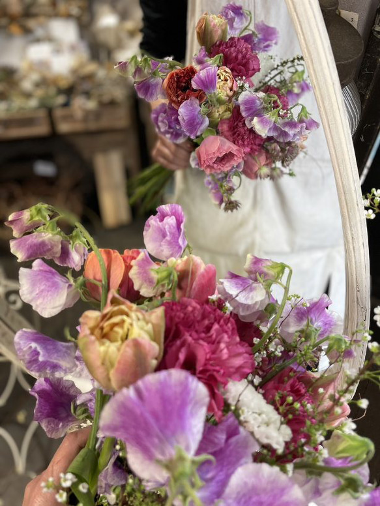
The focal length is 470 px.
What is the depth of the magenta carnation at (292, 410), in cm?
33.3
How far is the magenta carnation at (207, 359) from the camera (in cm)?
29.7
